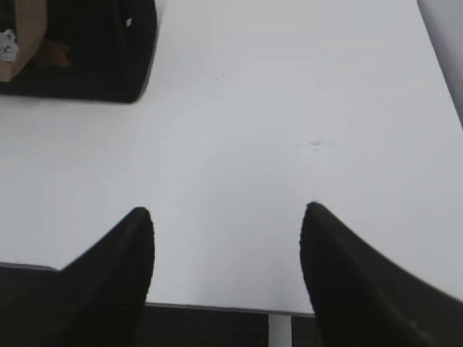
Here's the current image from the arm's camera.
- Is the bag at [95, 50] positioned less than 20 inches from the arm's fingertips?
Options: No | Yes
- Yes
